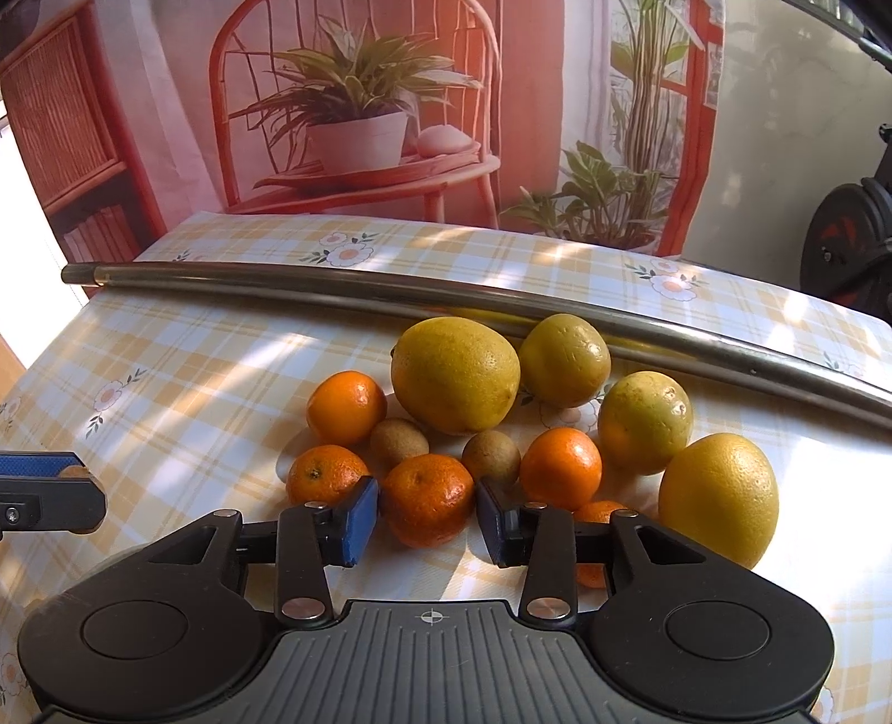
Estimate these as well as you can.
The true width of the biggest lemon located at [453, 370] is six centimetres.
The width across the large lemon located at [565, 358] works out to four centimetres.
Between the long metal rod located at [636, 338] and the biggest lemon located at [453, 370], the greater distance from the camera belongs to the long metal rod.
